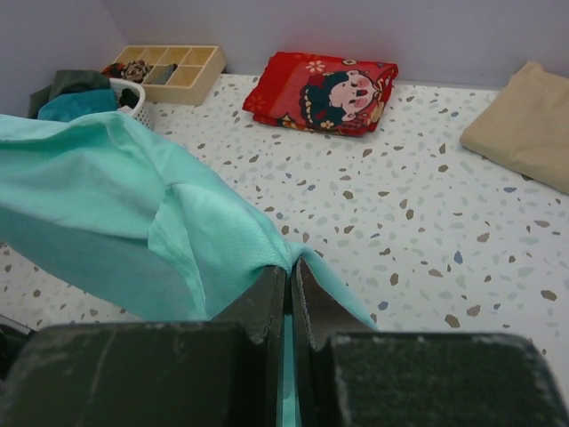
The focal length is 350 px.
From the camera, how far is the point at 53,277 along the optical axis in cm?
67.9

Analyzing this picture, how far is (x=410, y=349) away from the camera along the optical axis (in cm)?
3.2

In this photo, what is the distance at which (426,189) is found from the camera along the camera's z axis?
0.60m

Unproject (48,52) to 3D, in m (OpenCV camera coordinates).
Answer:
(-0.564, -0.387, 0.802)

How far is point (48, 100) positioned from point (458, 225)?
912 mm

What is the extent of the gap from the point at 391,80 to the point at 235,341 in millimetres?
769

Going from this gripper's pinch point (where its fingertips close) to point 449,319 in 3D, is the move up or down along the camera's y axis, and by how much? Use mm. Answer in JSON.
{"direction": "down", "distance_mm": 124}

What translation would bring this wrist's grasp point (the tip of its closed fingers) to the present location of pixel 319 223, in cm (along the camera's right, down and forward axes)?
(5.0, -1.0, 46.5)

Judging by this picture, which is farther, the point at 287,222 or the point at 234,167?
the point at 234,167

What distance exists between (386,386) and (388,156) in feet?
2.17

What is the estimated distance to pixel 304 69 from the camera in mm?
754

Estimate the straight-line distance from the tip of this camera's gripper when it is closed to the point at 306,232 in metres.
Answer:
0.46

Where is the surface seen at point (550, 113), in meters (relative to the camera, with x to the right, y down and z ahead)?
(0.448, -0.182, 0.597)

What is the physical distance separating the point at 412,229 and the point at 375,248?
6.8cm

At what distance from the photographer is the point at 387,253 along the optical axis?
559 mm

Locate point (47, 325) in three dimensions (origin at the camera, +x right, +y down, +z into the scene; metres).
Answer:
(-0.443, 0.192, 0.627)

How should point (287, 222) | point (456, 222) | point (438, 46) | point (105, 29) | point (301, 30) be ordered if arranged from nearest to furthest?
1. point (456, 222)
2. point (287, 222)
3. point (438, 46)
4. point (301, 30)
5. point (105, 29)

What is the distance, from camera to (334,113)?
2.265ft

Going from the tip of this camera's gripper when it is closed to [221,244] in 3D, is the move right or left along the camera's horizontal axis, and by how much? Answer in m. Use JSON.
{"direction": "left", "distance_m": 0.030}

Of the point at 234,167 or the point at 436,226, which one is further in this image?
the point at 234,167

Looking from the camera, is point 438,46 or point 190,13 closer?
point 438,46

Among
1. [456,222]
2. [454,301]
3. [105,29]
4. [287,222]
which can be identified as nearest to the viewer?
[454,301]

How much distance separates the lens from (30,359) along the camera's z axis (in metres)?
0.03

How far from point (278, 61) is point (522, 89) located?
490 mm

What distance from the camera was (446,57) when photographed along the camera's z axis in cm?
69.5

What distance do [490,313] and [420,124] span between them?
0.37m

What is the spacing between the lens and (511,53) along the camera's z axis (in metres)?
0.65
